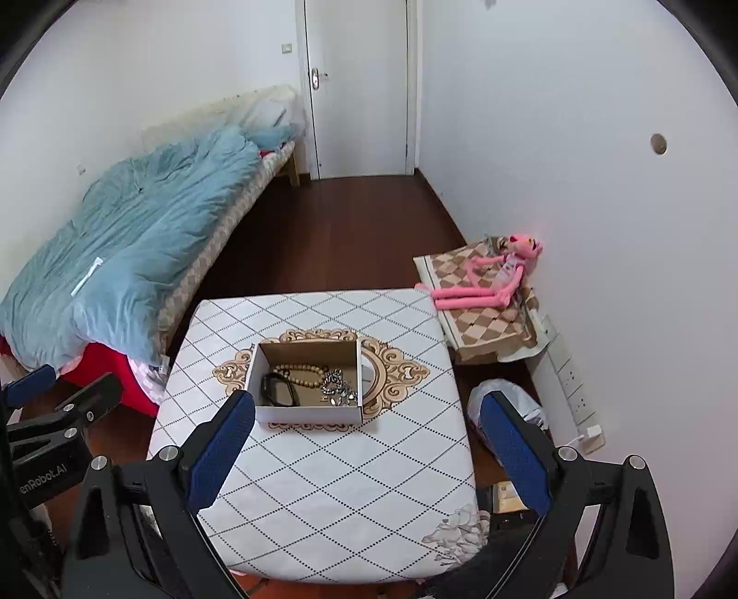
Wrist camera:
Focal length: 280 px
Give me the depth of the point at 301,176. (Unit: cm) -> 234.9 cm
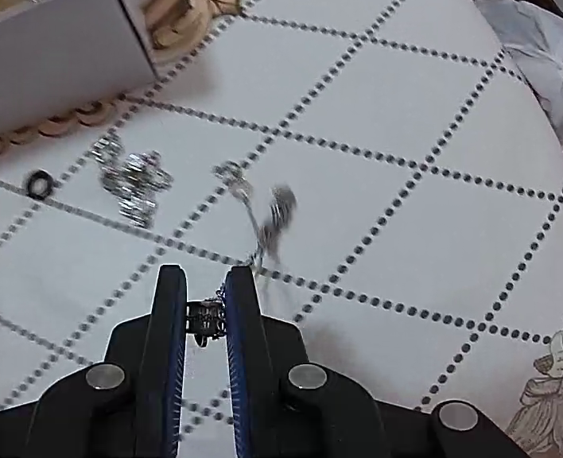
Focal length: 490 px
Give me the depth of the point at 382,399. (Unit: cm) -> 17.1 cm
